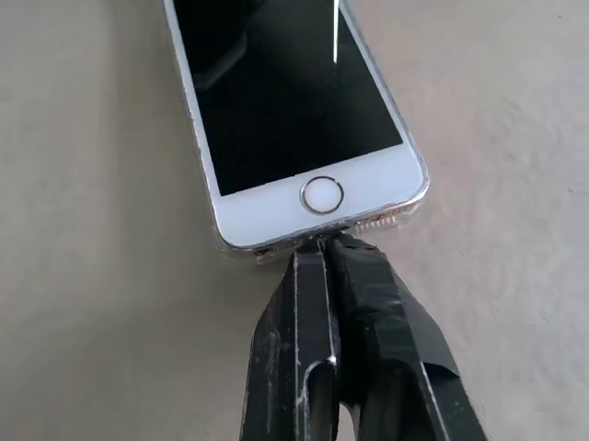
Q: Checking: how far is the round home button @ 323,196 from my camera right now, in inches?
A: Looks like 3.7 inches.
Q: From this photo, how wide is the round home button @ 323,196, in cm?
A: Somewhere near 1.1 centimeters.
